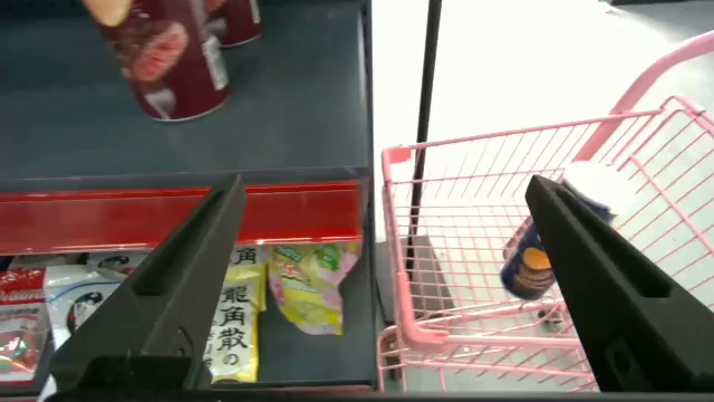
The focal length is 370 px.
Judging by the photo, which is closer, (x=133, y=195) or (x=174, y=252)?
(x=174, y=252)

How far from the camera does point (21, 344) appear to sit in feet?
1.74

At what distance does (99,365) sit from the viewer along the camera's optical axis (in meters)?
0.06

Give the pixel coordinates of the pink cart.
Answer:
[447, 324]

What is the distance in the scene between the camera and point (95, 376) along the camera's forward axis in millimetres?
60

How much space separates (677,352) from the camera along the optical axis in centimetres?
6.5

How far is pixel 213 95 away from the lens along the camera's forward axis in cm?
25.3

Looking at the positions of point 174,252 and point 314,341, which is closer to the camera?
point 174,252

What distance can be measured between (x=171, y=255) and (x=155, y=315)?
0.064 feet

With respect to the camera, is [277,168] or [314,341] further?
[314,341]

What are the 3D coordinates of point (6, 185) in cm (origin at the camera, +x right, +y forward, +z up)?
(-20.7, 21.1, 1.1)

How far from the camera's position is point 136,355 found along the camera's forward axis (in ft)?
0.21

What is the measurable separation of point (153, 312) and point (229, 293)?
540mm

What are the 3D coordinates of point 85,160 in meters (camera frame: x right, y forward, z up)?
(-0.171, 0.225, 0.028)

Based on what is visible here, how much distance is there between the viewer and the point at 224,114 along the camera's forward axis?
0.25m

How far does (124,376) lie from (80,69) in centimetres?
35.7

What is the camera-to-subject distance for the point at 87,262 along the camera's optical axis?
0.59 metres

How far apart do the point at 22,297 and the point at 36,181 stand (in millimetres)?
512
